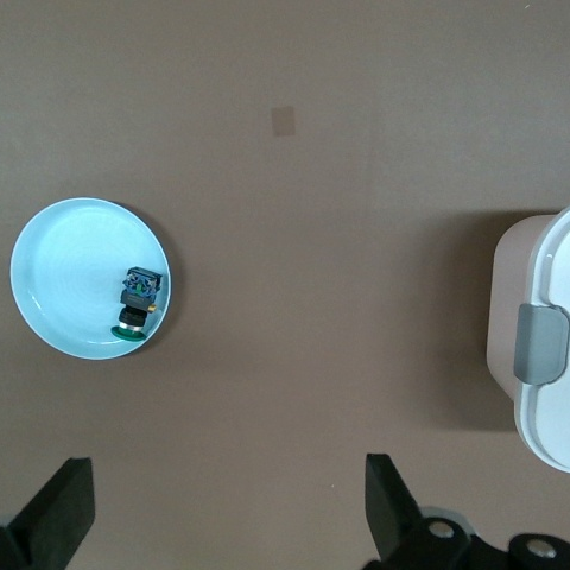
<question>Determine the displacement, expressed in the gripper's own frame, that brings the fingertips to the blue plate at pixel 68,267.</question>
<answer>8.4 in left / 2.2 in up / 14.6 in forward</answer>
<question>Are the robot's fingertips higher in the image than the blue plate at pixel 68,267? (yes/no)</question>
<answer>No</answer>
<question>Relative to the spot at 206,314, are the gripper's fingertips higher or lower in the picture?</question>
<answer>Lower</answer>
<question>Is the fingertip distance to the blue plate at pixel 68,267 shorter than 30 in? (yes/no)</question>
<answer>Yes</answer>
